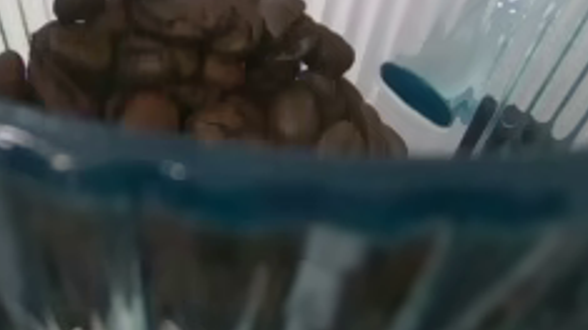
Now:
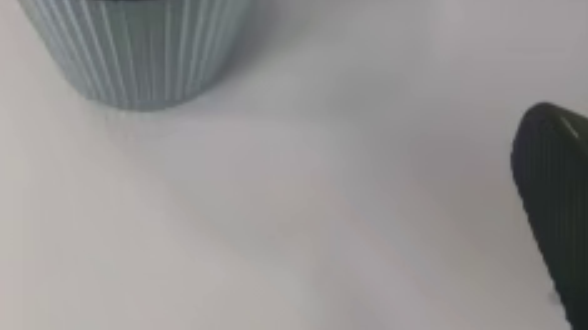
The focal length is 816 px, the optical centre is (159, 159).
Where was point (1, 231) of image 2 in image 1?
out of view
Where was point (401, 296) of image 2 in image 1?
out of view
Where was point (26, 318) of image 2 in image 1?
out of view
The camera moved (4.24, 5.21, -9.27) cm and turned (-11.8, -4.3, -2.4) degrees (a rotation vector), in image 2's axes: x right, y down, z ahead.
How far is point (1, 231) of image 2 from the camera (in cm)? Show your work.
In image 1: out of view, so can't triangulate
Depth: about 28.3 cm
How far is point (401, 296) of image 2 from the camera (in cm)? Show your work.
In image 1: out of view, so can't triangulate
Depth: about 27.8 cm
